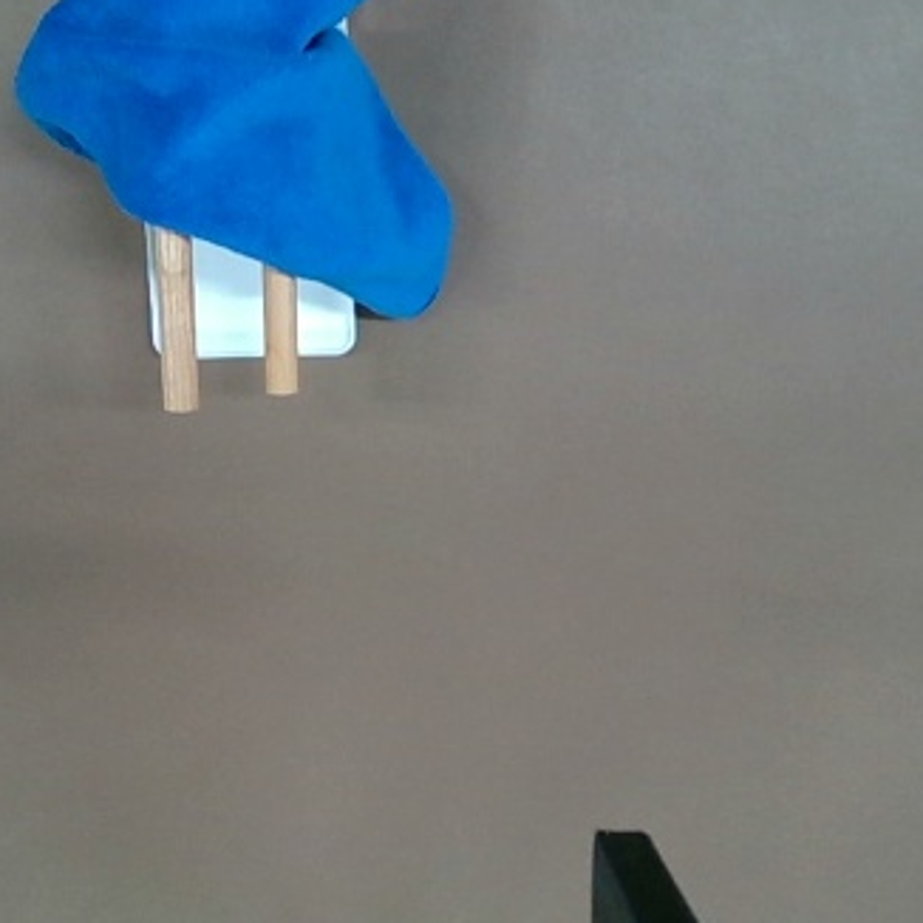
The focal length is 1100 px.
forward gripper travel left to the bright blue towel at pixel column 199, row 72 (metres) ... 0.267
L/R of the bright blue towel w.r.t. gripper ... left
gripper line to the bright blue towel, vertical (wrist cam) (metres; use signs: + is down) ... -0.179
